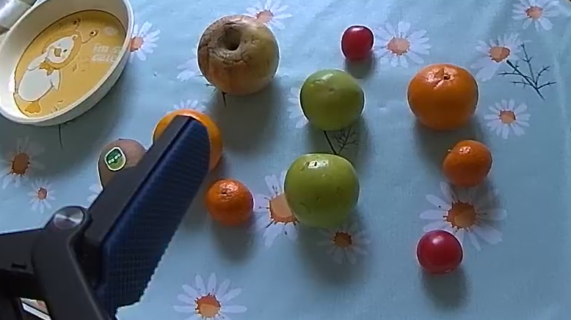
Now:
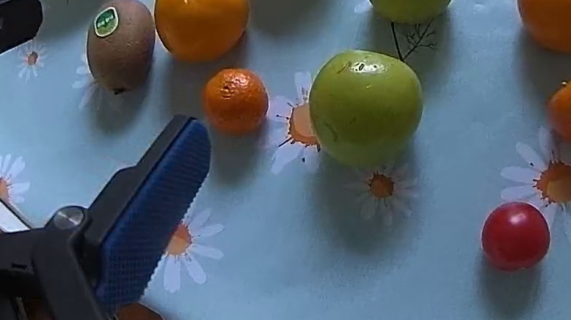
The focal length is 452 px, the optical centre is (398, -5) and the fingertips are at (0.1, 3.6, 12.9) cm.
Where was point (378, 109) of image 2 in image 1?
[332, 189]
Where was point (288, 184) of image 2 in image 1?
[279, 251]
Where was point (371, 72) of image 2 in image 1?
[322, 166]
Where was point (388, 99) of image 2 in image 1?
[337, 181]
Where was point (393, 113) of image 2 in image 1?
[342, 189]
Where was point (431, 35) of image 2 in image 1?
[353, 135]
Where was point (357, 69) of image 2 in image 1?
[313, 165]
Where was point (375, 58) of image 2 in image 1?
[321, 157]
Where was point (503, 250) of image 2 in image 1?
[433, 262]
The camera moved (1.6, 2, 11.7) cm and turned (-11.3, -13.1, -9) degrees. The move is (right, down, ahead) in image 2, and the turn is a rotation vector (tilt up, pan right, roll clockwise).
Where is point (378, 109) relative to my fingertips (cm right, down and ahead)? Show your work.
Match in image 1: (332, 189)
Lens distortion: too large to triangulate
Depth ≈ 19.0 cm
Right of the camera ≈ -0.9 cm
Down from the camera ≈ 5.0 cm
Offset = (right, down, depth) - fingertips = (-0.9, 5.0, 19.0) - (0.1, 3.6, 12.9) = (-1.0, 1.4, 6.1) cm
Would the fingertips close on that exact spot? no
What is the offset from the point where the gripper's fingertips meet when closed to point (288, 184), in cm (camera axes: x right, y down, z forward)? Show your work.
Match in image 1: (279, 251)
Lens distortion: too large to triangulate
Depth ≈ 21.4 cm
Right of the camera ≈ -5.7 cm
Down from the camera ≈ 9.8 cm
Offset = (right, down, depth) - fingertips = (-5.7, 9.8, 21.4) - (0.1, 3.6, 12.9) = (-5.8, 6.2, 8.5) cm
Would the fingertips close on that exact spot? no
